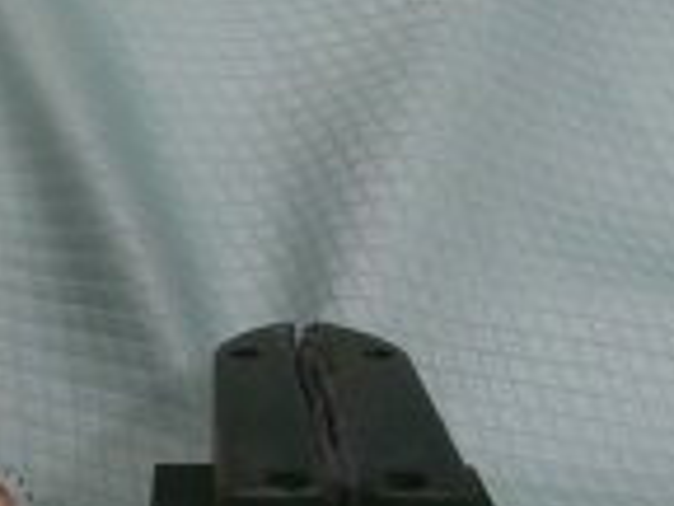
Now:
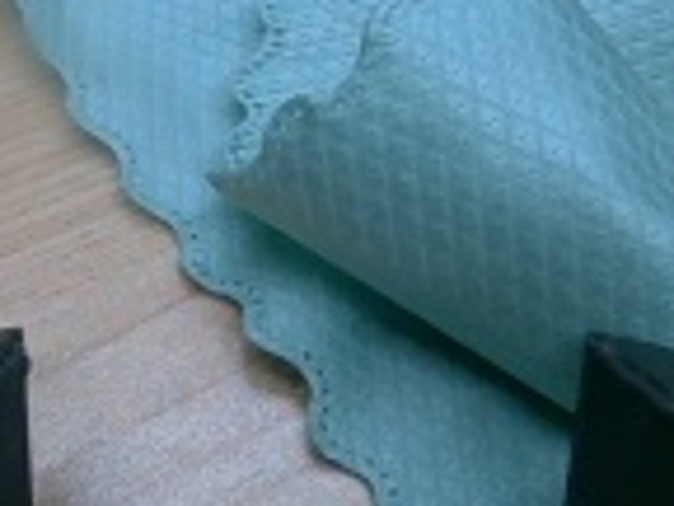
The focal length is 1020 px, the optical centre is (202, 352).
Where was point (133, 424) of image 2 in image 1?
out of view
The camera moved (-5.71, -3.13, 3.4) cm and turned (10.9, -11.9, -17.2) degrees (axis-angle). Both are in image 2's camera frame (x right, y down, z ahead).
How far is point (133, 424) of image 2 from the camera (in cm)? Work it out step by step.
In image 1: out of view, so can't triangulate
Depth ≈ 11.5 cm
